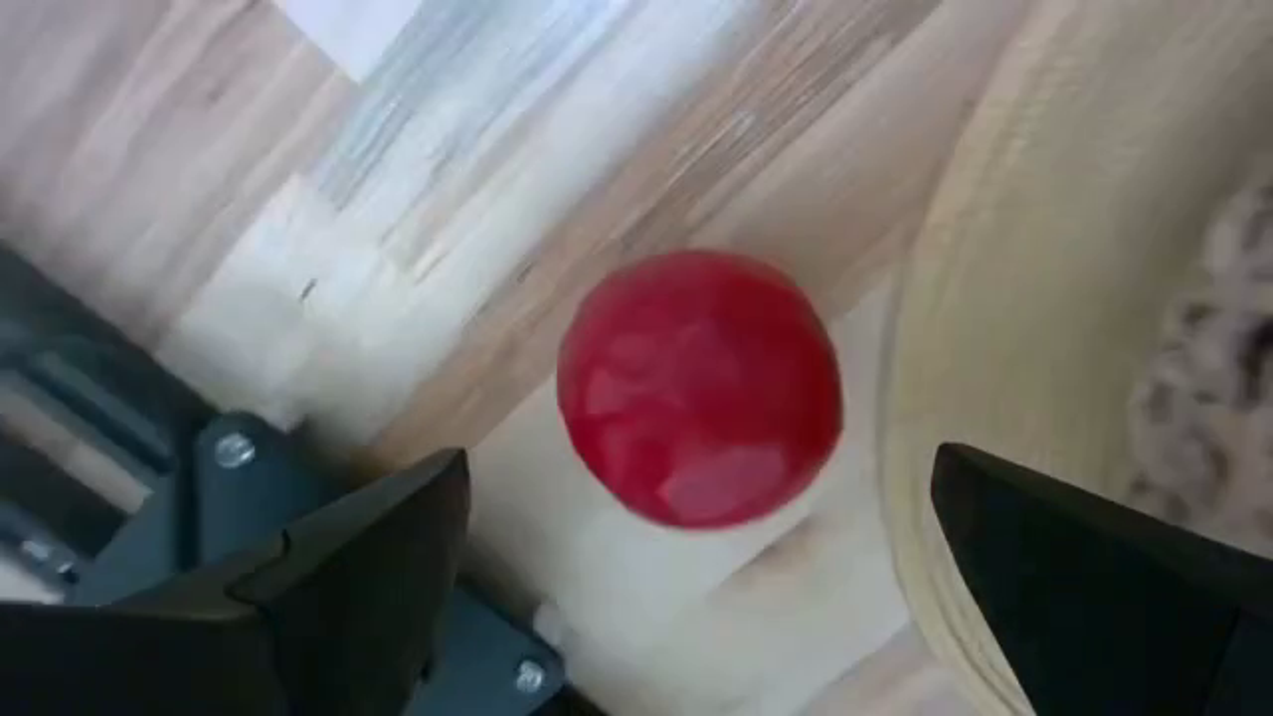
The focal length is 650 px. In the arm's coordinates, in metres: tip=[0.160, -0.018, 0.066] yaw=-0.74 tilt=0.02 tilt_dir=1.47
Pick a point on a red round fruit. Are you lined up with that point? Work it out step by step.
Red round fruit: pixel (701, 388)
Going straight down, the gripper lands at: (692, 410)
Gap right in the picture: about 0.002 m
Gap up in the picture: about 0.004 m
Picture right, in the arm's axes = (cos(yaw), sin(yaw)) = (cos(-0.74), sin(-0.74)) = (0.738, -0.674)
Picture up, in the arm's axes = (-sin(yaw), cos(yaw)) = (0.674, 0.738)
Move = gap right * picture right + gap up * picture up = 0.002 * (0.738, -0.674) + 0.004 * (0.674, 0.738) = (0.004, 0.002) m
Goal = tip + move = (0.160, -0.018) + (0.004, 0.002) = (0.164, -0.016) m
Length of the move = sqrt(0.004^2 + 0.002^2) = 0.004 m
Lined up (within 0.02 m)? 0.004 < 0.02, so yes
